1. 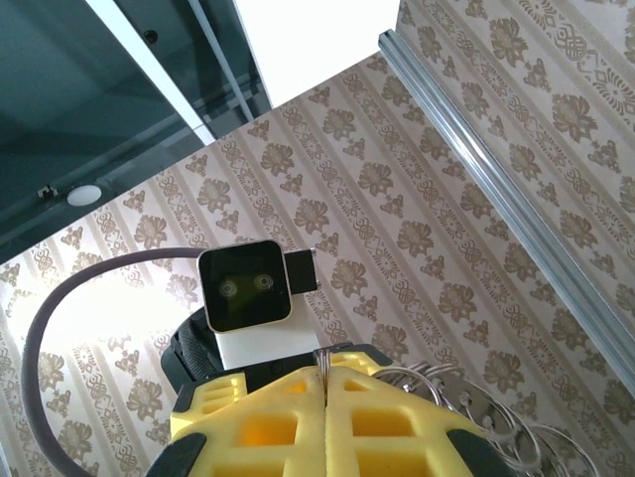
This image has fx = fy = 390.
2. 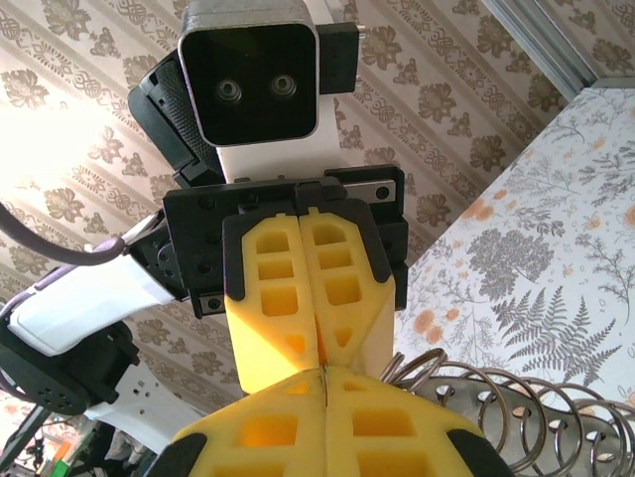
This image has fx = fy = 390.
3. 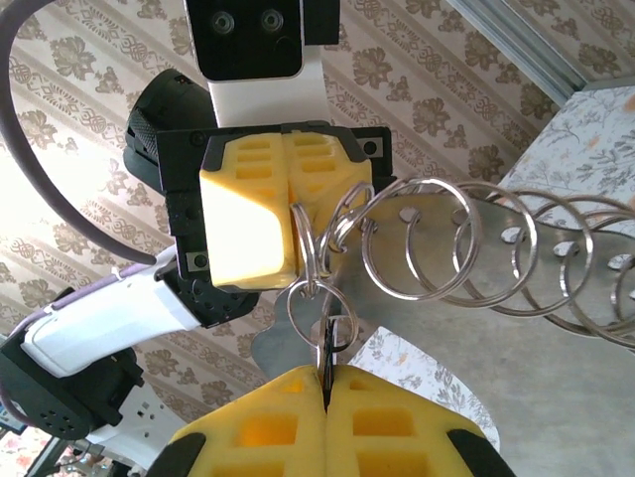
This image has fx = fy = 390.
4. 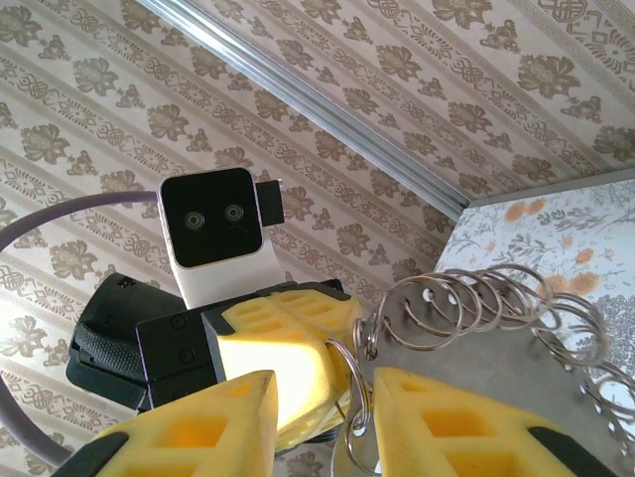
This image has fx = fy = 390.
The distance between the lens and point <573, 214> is 0.51m.
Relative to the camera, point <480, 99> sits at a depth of 0.53m.
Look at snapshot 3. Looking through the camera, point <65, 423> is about 0.36m away.
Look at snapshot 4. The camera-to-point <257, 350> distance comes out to 0.11m.
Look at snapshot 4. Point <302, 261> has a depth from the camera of 0.74m.
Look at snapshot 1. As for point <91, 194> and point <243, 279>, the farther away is point <91, 194>.
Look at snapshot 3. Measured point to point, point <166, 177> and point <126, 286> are 0.18m apart.
